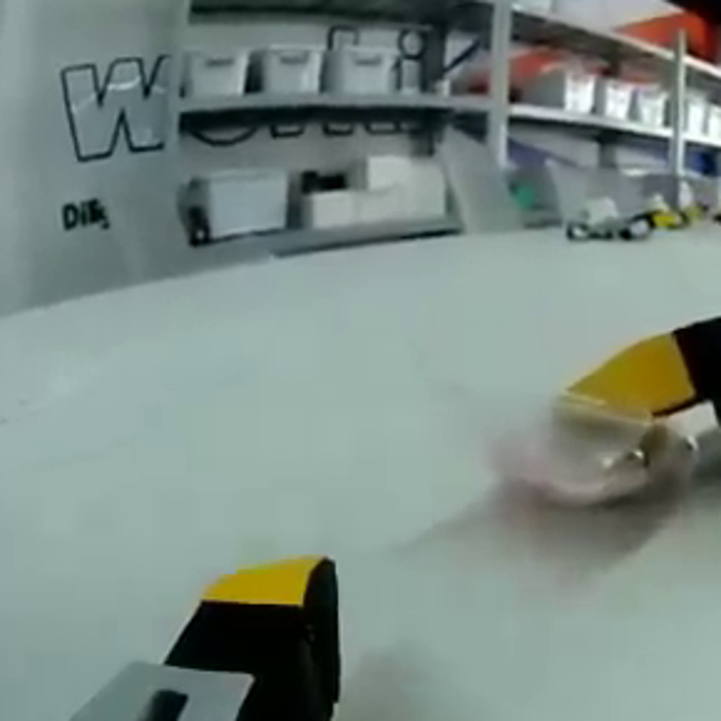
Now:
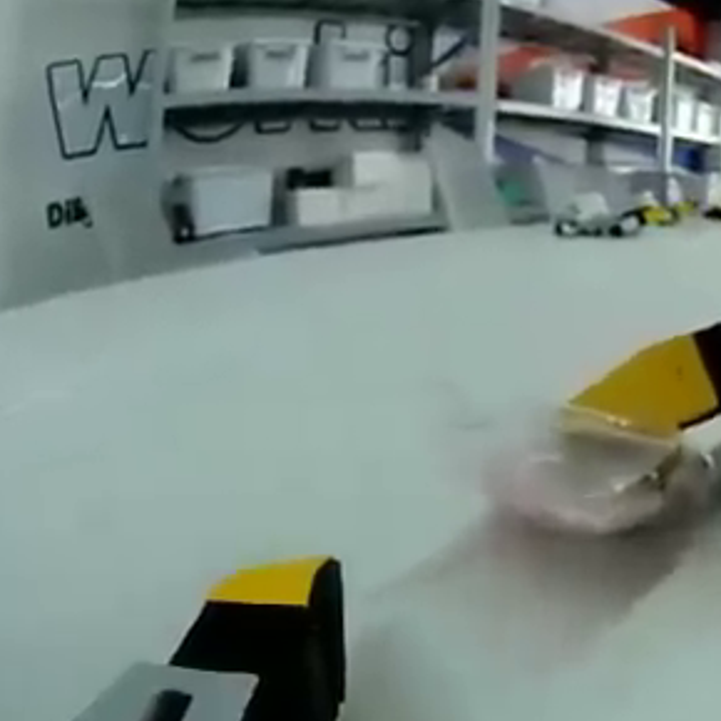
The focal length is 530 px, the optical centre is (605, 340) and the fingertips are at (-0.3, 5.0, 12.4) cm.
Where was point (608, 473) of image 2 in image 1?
[598, 450]
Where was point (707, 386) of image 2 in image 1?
[685, 378]
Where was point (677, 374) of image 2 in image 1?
[659, 367]
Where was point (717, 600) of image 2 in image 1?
[707, 571]
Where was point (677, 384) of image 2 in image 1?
[659, 375]
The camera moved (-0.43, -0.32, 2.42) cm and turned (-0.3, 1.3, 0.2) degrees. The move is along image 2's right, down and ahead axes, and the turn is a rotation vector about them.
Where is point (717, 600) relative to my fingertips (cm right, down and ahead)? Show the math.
Match in image 1: (707, 571)
Lens distortion: too large to triangulate
Depth by eye ≈ 15.8 cm
Right of the camera ≈ 3.7 cm
Down from the camera ≈ 8.7 cm
Offset = (right, down, depth) - fingertips = (3.7, 8.7, 15.8) - (-0.3, 5.0, 12.4) = (4.0, 3.7, 3.4) cm
Between the fingers? no
